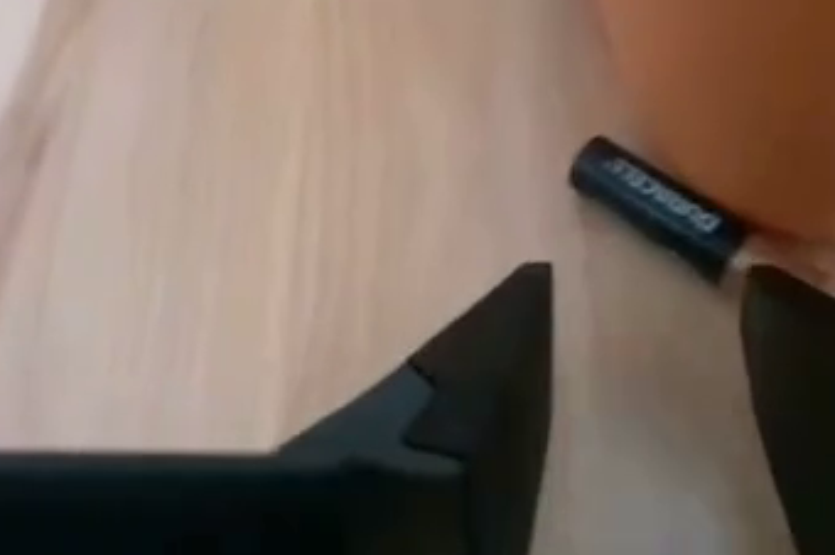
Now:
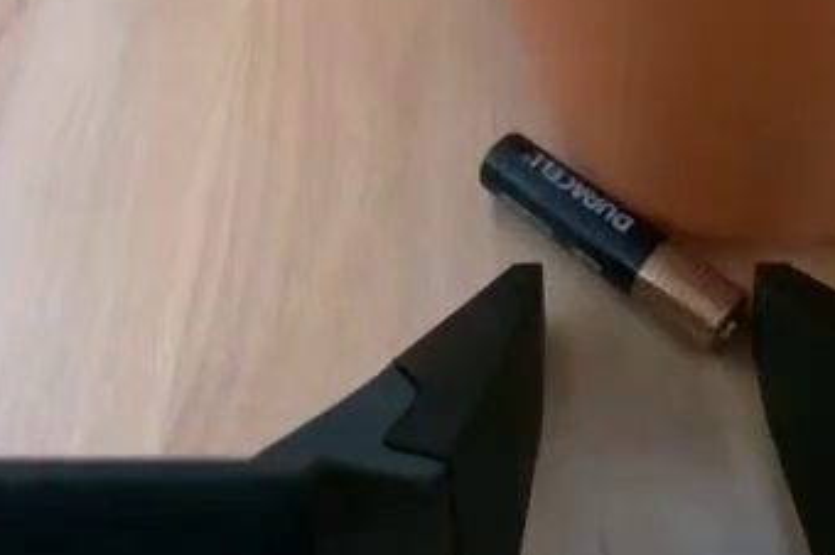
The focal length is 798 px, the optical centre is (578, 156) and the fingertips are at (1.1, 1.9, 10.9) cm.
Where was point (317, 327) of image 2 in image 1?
[422, 312]
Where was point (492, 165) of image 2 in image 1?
[581, 168]
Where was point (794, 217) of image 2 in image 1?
out of view
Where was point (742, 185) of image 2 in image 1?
[823, 179]
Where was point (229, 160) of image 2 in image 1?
[314, 158]
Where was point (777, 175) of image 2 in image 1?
out of view
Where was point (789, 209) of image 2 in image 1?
out of view
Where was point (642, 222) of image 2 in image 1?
[727, 221]
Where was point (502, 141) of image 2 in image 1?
[588, 145]
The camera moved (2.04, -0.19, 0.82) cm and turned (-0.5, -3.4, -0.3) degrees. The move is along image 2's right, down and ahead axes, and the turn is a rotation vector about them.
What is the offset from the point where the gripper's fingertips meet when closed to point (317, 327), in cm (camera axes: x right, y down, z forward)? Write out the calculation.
Match in image 1: (422, 312)
Lens distortion: small
With the camera's turn undone = (422, 312) rotated by (0.5, 3.4, 0.3) degrees = (470, 303)
Parallax in x = 470 - 317 = 153 px
Pixels from centre = 470 - 578 = -108 px
Depth = (focal length · move right - pixels from centre · move ahead) / parallax = (798 · 2.04 - (-108) · 0.82) / 153 = (1627.92 - (-88.56)) / 153 = 1716.48 / 153 = 11.2 cm
Right of the camera = (x - centre x) · depth / focal length = (317 - 578) · 11.2 / 798 = -3.7 cm
Down from the camera = (y - centre y) · depth / focal length = (327 - 156) · 11.2 / 798 = 2.4 cm
From the fingertips = (right, down, depth) - fingertips = (-3.7, 2.4, 11.2) - (1.1, 1.9, 10.9) = (-4.8, 0.5, 0.3) cm
Is that point where the fingertips would close? maybe
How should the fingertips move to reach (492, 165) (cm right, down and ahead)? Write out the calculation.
Match in image 1: (581, 168)
Lens distortion: small
With the camera's turn undone = (581, 168) rotated by (0.5, 3.4, 0.3) degrees = (628, 161)
Parallax in x = 628 - 492 = 136 px
Pixels from centre = 628 - 578 = 50 px
Depth = (focal length · move right - pixels from centre · move ahead) / parallax = (798 · 2.04 - 50 · 0.82) / 136 = (1627.92 - 41) / 136 = 1586.92 / 136 = 11.7 cm
Right of the camera = (x - centre x) · depth / focal length = (492 - 578) · 11.7 / 798 = -1.3 cm
Down from the camera = (y - centre y) · depth / focal length = (165 - 156) · 11.7 / 798 = 0.1 cm
From the fingertips = (right, down, depth) - fingertips = (-1.3, 0.1, 11.7) - (1.1, 1.9, 10.9) = (-2.4, -1.8, 0.8) cm
Is that point where the fingertips would close? maybe
